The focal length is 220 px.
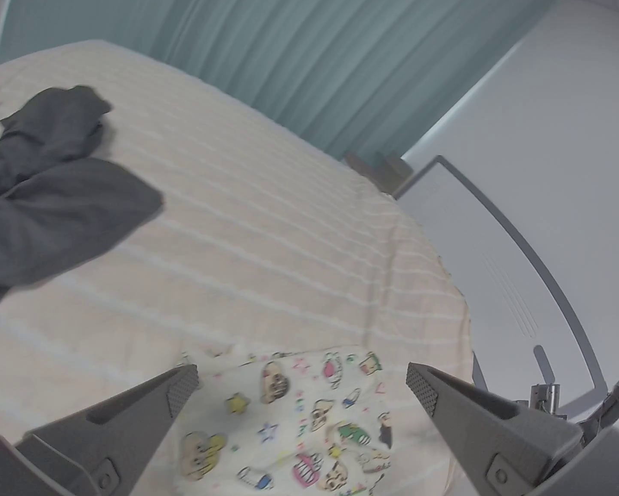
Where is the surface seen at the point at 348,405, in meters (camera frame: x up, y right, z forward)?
(-0.222, 0.057, 0.272)

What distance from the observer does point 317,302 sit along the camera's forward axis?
1.365ft

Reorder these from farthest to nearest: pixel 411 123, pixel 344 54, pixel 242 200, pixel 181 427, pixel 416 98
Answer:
pixel 411 123 → pixel 416 98 → pixel 344 54 → pixel 242 200 → pixel 181 427

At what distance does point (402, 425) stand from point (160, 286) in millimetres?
485

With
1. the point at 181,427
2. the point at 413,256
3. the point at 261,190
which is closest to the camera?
the point at 181,427

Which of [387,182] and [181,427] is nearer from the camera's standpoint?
[181,427]

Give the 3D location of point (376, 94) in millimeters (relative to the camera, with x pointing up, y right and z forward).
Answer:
(1019, 450, 1284)

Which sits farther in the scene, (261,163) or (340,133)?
(340,133)

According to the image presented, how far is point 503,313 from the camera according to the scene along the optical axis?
0.70m

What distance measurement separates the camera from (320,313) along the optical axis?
401 mm

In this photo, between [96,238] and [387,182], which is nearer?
[96,238]

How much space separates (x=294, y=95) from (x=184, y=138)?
1.01 m

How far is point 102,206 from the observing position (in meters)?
0.23

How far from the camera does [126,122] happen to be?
38.4cm

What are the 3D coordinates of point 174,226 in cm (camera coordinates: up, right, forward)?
(3.6, -21.3, 32.0)

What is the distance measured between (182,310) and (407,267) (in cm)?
66.3

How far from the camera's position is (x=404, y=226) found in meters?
0.86

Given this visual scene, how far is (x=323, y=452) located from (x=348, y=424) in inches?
2.18

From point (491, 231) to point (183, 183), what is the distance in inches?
46.82

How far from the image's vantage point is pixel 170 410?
0.07m

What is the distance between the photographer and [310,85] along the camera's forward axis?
3.903 ft

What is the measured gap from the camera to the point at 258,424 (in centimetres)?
18.9

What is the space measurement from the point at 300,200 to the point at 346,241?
0.591 feet
